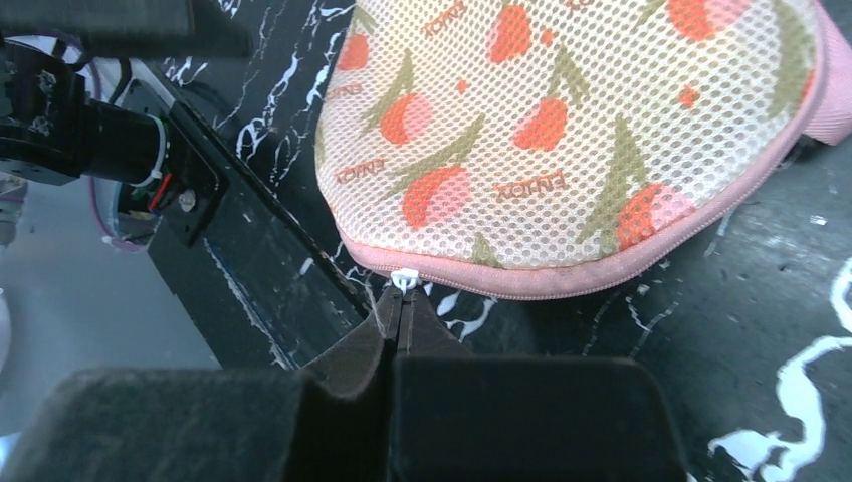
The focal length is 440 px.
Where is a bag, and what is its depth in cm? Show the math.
Position in the image: (549, 131)
Opposite edges: (316, 150), (788, 150)
Span in the image = 788 − 316 = 472 px
Real span ≈ 15.6 cm
Distance = focal length × real span / span in the image = 440 × 15.6 / 472 = 14.5 cm
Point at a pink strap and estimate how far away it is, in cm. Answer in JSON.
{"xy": [829, 128], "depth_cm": 14.6}
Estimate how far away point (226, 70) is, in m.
0.36
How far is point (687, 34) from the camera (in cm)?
12.8
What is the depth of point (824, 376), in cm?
15.6
